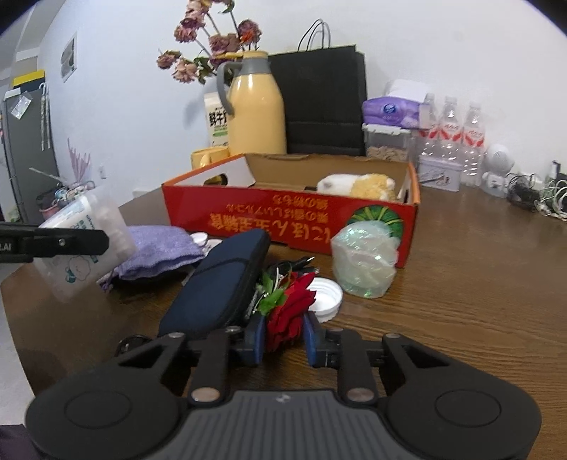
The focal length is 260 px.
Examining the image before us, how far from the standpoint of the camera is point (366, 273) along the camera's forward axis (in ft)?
0.679

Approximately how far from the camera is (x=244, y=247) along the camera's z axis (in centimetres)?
21.3

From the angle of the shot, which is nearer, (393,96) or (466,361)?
(466,361)

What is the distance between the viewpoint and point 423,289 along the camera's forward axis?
0.733ft

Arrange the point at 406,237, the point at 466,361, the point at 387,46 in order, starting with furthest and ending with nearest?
the point at 387,46, the point at 406,237, the point at 466,361

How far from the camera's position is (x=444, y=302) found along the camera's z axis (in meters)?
0.205

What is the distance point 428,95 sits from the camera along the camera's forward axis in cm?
47.3

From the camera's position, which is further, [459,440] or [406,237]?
[406,237]

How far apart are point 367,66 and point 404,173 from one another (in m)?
0.389

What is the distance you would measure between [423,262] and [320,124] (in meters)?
0.470

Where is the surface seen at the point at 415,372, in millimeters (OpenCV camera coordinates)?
(37, 33, 63)

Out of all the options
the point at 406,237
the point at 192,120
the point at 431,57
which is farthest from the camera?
the point at 192,120

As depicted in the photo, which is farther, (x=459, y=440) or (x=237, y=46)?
(x=237, y=46)

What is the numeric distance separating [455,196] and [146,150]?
49.50 inches

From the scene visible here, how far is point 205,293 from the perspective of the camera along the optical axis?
0.566ft

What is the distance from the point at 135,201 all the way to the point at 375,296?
1.841ft

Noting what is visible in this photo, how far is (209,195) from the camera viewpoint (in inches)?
12.05

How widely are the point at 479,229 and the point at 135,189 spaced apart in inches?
58.99

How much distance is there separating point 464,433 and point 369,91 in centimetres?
74.4

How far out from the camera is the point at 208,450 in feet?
0.123

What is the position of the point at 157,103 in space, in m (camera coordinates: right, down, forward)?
(-0.552, -0.665, 0.912)

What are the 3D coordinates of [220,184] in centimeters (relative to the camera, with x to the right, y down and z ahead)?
(-11.4, -12.5, 44.5)

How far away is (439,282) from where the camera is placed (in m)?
0.231
